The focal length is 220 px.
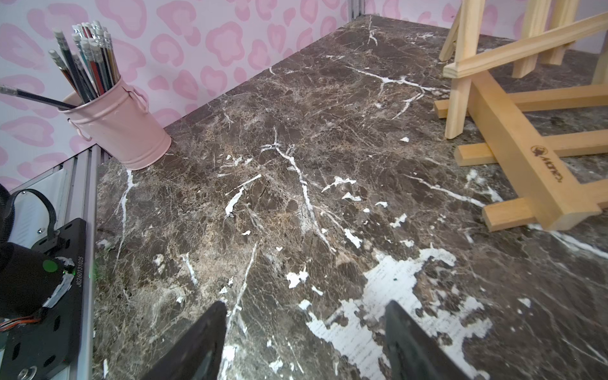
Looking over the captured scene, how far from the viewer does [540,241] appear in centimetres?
18.7

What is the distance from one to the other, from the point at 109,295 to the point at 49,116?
15.29 inches

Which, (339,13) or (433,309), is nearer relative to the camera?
(433,309)

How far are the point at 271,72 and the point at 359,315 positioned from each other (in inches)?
18.61

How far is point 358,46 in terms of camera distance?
46.9 centimetres

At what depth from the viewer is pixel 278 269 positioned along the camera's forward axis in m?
0.22

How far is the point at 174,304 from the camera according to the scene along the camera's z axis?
0.22m

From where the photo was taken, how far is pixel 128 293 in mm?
242

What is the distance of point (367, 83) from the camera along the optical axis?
1.240ft

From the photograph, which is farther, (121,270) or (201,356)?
(121,270)

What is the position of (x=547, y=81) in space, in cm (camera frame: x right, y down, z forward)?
(32.9, -13.7, 29.2)

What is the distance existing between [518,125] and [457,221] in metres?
0.10

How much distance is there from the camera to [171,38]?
440 millimetres

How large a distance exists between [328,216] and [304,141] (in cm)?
13.0

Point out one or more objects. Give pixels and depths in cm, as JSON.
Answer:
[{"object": "pink pencil bucket", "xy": [120, 129], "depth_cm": 32.6}]

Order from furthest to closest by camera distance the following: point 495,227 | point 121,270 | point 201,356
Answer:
point 121,270 > point 495,227 > point 201,356

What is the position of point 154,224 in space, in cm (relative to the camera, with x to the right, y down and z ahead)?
(-20.6, 4.4, 29.5)

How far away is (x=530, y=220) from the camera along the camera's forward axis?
18.1cm
